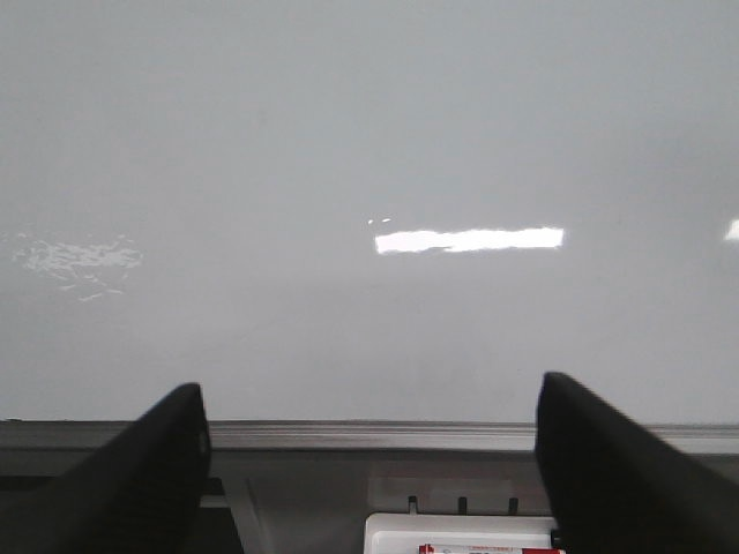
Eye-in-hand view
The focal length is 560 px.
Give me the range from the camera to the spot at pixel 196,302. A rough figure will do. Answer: 38 centimeters or so.
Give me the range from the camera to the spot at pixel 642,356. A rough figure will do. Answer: 35 centimeters or so.
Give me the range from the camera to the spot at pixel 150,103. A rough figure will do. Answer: 37 centimeters or so.
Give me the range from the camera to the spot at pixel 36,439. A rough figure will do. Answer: 39 centimeters or so.
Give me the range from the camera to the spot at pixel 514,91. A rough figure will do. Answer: 35 centimeters or so.
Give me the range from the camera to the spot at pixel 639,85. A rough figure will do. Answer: 34 centimeters or so.
